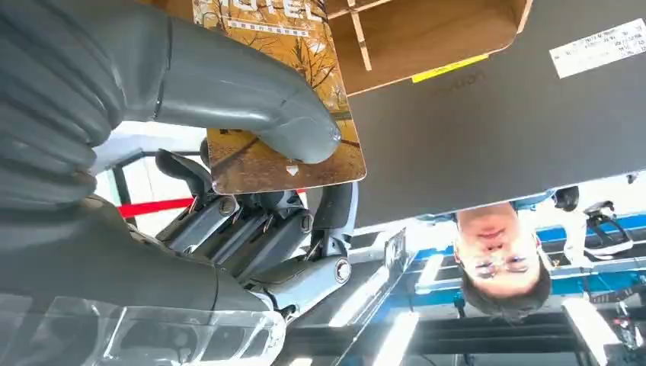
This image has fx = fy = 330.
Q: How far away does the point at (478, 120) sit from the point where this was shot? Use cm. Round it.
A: Estimated at 30 cm.
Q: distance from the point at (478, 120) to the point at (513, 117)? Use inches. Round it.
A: 1 in
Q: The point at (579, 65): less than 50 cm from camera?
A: Yes
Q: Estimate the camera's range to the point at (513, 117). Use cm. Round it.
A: 29 cm from the camera.
